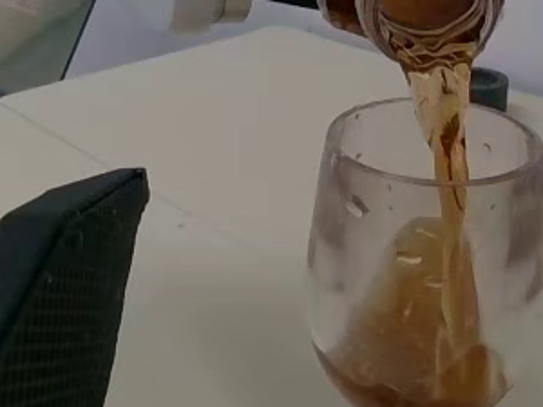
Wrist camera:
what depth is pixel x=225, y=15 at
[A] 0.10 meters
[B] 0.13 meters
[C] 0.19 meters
[C] 0.19 meters
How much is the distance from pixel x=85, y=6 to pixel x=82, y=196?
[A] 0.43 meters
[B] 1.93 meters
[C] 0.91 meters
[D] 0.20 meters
[C] 0.91 meters
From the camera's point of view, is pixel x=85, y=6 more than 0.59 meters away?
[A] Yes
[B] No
[A] Yes
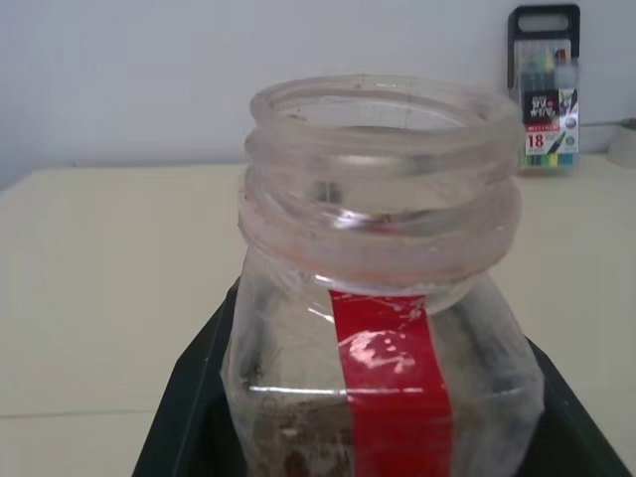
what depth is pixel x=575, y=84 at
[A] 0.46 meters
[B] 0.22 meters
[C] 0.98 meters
[A] 0.46 meters
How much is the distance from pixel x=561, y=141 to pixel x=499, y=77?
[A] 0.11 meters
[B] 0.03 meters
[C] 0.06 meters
[A] 0.11 meters
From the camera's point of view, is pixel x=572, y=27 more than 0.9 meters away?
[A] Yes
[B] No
[B] No
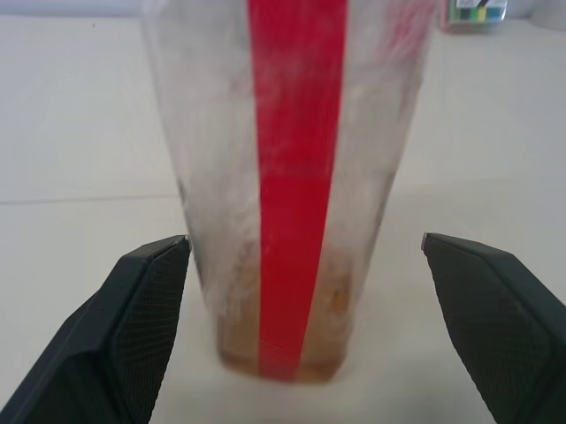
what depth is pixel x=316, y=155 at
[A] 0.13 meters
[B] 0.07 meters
[B] 0.07 meters
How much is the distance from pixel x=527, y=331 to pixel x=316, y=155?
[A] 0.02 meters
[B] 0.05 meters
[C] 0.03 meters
[B] 0.05 meters
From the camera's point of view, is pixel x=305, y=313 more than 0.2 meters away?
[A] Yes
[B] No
[B] No
